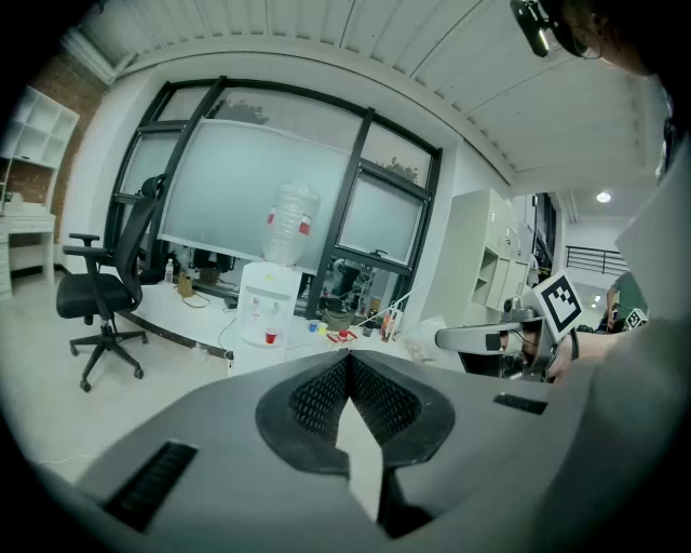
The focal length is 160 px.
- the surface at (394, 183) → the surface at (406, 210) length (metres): 0.3
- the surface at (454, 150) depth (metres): 1.3
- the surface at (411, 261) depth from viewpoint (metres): 1.7
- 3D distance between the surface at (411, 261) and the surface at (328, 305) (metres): 1.0
